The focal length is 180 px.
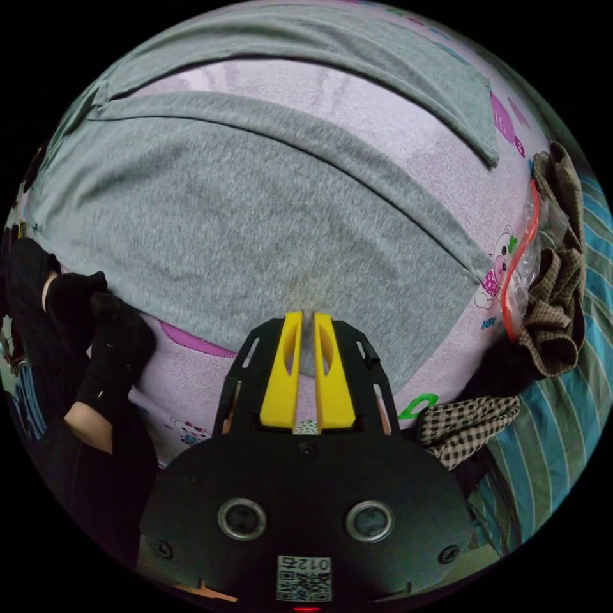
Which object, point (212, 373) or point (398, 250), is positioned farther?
point (212, 373)

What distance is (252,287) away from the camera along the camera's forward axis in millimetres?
185

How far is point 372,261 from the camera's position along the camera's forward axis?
0.589 feet

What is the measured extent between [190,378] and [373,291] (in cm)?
30.8

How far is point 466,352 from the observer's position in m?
0.26

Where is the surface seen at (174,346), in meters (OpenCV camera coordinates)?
(-0.200, 0.052, 0.219)

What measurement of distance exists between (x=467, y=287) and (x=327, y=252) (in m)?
0.22

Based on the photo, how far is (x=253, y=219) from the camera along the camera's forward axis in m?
0.15

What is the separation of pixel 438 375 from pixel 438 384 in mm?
38

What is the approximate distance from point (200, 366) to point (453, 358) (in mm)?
445

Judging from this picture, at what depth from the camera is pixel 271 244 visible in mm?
165

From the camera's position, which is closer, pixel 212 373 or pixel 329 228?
pixel 329 228

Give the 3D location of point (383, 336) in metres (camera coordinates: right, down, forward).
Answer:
(0.100, 0.033, 0.225)

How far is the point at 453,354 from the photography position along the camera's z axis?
10.32 inches

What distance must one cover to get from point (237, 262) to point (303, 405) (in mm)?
249

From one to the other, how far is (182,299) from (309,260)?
165mm

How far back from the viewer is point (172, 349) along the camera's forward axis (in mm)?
221

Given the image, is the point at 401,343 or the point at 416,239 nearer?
the point at 416,239

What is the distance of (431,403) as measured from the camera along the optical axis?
1.114 ft

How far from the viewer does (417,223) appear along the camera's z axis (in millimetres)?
162

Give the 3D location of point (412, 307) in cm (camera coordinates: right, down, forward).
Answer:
(13.5, -0.5, 20.9)
